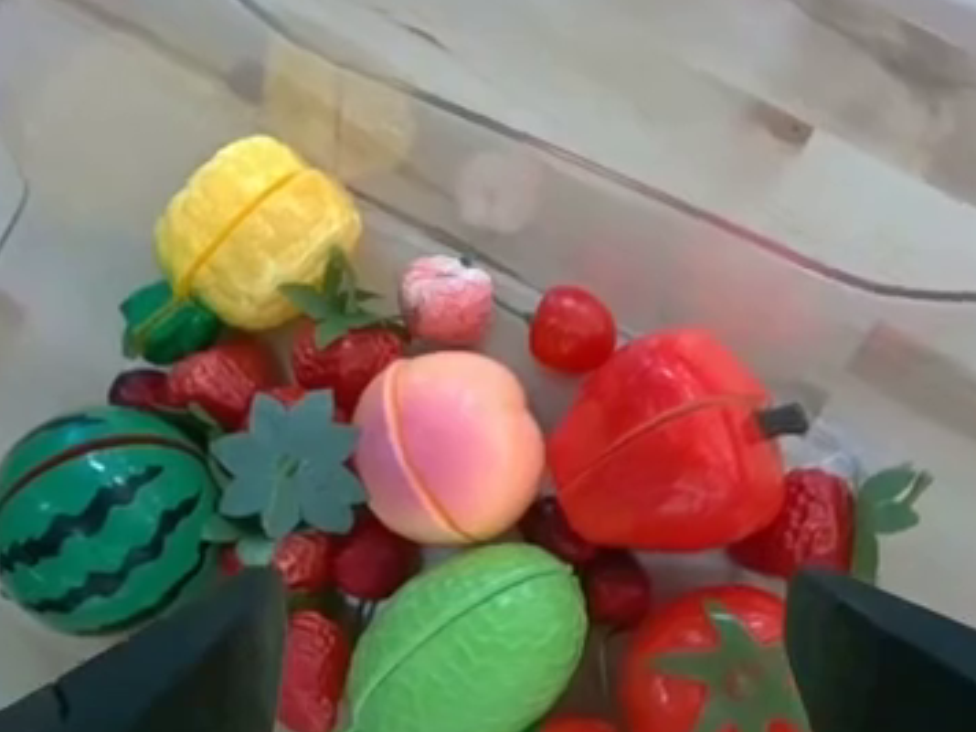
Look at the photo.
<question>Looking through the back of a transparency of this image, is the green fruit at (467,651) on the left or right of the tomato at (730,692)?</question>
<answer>right</answer>
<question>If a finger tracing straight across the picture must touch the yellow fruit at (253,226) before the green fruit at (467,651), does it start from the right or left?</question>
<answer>left</answer>
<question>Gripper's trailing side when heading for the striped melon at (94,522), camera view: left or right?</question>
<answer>right</answer>
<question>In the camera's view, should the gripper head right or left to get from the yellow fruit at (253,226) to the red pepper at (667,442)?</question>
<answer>right</answer>
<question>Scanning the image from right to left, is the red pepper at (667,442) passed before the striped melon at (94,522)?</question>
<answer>yes</answer>
